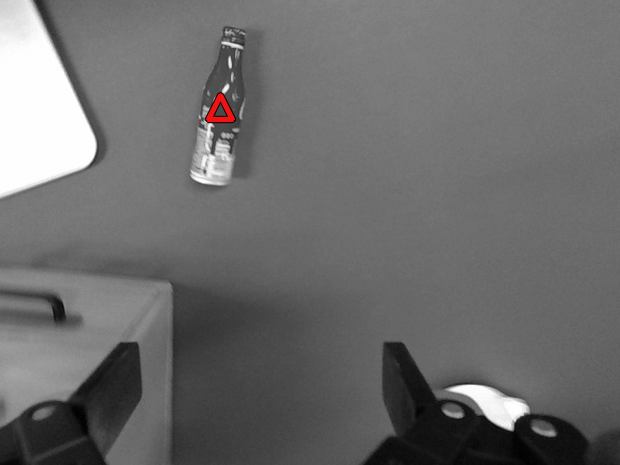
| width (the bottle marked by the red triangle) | 51 millimeters |
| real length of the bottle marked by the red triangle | 187 millimeters |
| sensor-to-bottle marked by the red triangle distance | 487 millimeters |
